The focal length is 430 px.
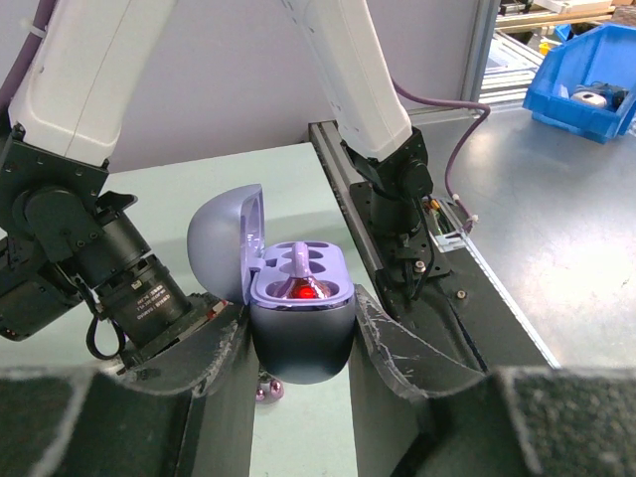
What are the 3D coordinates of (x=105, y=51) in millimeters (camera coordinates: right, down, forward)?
(-126, -111, 250)

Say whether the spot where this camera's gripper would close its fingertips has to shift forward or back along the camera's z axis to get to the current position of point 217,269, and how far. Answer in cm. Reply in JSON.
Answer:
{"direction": "back", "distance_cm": 4.5}

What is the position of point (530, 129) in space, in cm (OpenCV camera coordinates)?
(36.3, -18.7, 73.5)

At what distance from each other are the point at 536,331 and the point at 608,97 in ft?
1.894

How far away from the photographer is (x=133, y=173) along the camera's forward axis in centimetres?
69.5

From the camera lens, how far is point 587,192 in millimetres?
597

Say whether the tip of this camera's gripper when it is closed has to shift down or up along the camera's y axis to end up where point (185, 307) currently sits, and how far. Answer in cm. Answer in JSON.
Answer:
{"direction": "down", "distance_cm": 3.7}

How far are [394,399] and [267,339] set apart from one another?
0.151 feet

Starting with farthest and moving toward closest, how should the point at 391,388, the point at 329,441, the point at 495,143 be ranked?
the point at 495,143 → the point at 329,441 → the point at 391,388

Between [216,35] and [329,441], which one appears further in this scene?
[216,35]

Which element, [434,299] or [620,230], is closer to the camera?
[434,299]

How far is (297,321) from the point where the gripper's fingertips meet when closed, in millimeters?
48

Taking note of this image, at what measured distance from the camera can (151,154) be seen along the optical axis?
29.33 inches

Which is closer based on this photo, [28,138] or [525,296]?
[28,138]

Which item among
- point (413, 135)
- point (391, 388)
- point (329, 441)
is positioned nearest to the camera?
point (391, 388)

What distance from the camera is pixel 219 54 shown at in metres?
0.667

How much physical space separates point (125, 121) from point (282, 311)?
2.310ft

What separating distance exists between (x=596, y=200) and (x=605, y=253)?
0.110 meters

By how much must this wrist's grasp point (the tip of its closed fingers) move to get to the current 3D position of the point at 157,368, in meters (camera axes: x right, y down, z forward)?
(-0.026, 0.005, -0.070)

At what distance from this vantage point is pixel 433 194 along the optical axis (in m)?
0.609

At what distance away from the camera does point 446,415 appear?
0.045m

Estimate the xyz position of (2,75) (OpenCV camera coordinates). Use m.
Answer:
(-0.462, -0.239, 0.614)

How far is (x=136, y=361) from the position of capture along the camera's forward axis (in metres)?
0.323

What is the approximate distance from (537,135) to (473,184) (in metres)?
0.195

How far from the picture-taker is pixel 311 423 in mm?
376

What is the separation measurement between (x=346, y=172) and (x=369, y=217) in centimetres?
12.6

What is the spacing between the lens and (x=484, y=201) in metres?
0.593
